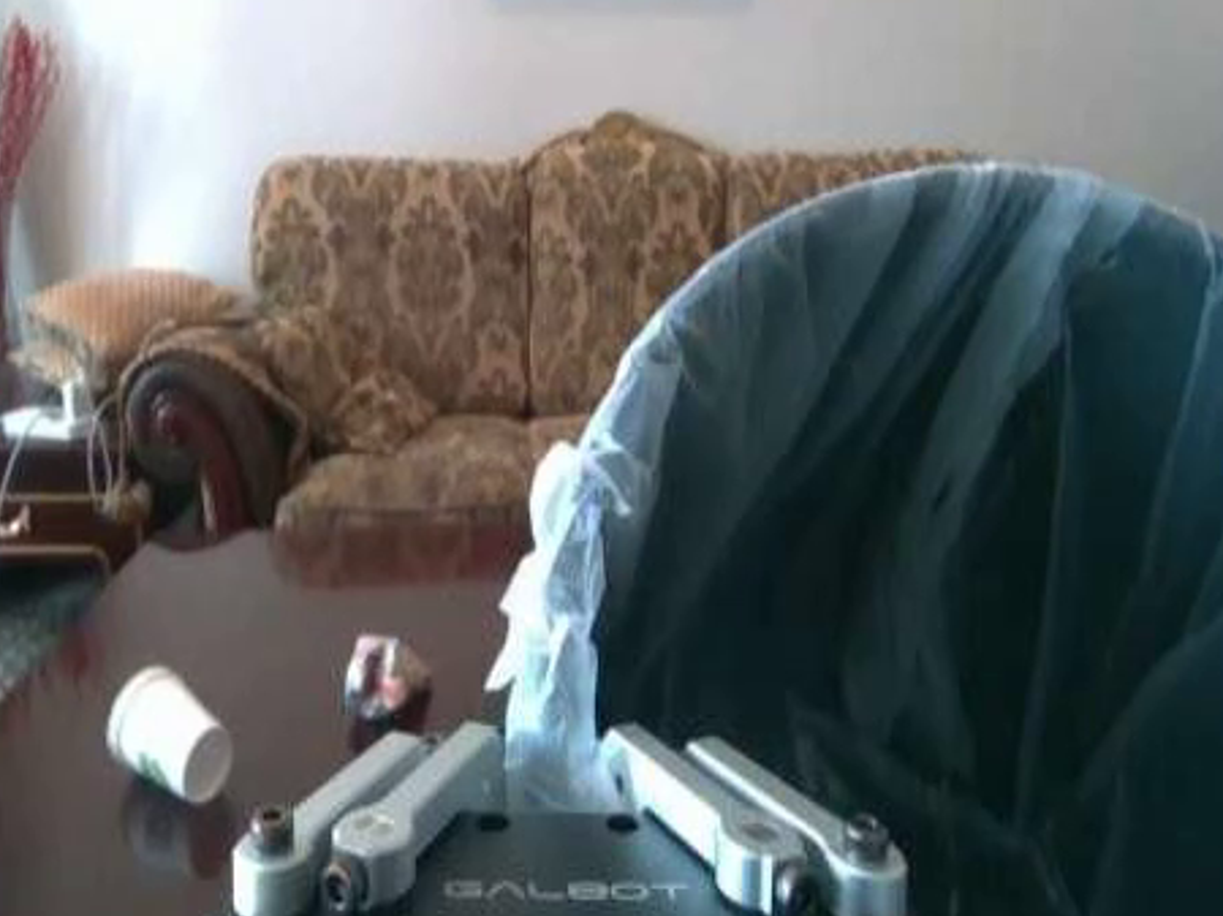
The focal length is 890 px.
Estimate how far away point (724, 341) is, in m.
0.211
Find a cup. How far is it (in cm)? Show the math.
Position in the image: (164, 735)
Edges: (117, 695), (226, 776)
Apparent span = √((226 - 117)² + (776 - 695)²) = 136 px
Physical span ≈ 11.6 cm
Depth = focal length · physical span / apparent span = 890 · 11.6 / 136 = 75.9 cm
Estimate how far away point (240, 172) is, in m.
2.626
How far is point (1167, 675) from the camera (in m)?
0.234
